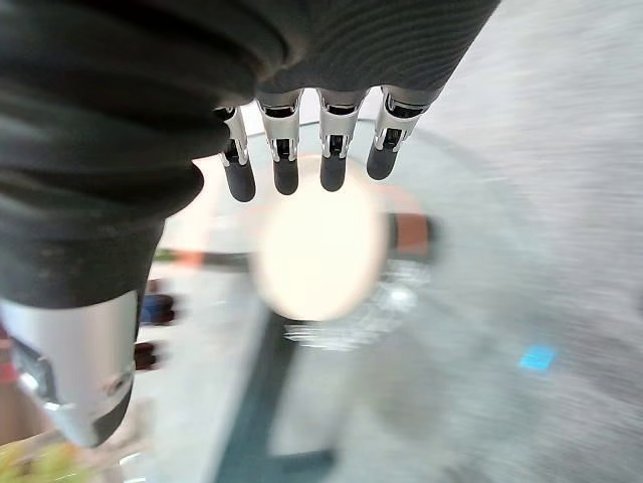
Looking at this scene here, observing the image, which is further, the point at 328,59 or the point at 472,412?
the point at 472,412

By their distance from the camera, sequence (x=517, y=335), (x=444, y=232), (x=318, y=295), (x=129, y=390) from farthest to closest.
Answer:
(x=444, y=232), (x=517, y=335), (x=318, y=295), (x=129, y=390)

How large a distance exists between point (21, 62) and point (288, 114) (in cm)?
10.6

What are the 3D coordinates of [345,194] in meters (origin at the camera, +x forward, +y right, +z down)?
(0.358, 0.043, -0.073)

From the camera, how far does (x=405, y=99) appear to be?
0.378 ft

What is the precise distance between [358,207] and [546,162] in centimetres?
47.1

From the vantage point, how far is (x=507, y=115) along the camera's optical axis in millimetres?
634

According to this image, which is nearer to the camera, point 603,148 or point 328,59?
point 328,59

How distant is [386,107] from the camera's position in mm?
132

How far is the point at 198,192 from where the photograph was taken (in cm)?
7.4

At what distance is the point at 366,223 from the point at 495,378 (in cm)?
46.4

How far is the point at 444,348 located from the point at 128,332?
2.261ft

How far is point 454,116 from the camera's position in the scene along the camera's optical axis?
700 millimetres

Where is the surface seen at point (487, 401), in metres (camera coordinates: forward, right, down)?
(0.596, 0.337, 0.267)

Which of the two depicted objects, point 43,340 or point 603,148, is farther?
point 603,148

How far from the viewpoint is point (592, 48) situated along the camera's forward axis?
21.78 inches

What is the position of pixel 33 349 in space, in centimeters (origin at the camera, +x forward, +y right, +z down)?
(6.1, -5.3, 1.7)

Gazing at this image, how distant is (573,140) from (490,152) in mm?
131

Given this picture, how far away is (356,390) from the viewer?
2.557 ft

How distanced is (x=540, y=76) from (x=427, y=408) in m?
0.691

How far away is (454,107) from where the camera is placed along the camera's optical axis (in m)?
0.702

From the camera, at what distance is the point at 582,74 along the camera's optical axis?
56.0cm

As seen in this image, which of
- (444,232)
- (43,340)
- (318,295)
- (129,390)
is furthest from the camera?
(444,232)
